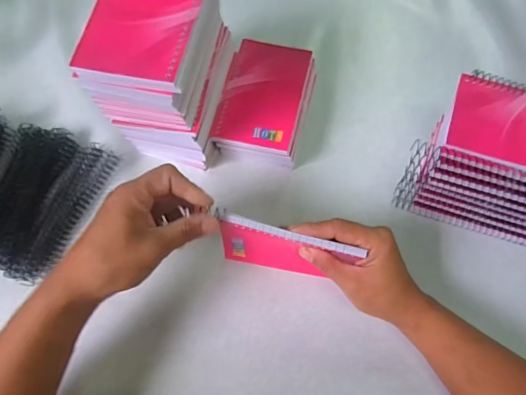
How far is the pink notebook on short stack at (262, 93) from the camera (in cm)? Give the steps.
Endpoints: (280, 45), (249, 151)
Actual size ≈ 11.7 cm
Size in the image = √((280 - 249)² + (151 - 45)²) = 110 px
Focal length ≈ 390 px
Depth = focal length · actual size / size in the image = 390 · 11.7 / 110 = 41.5 cm
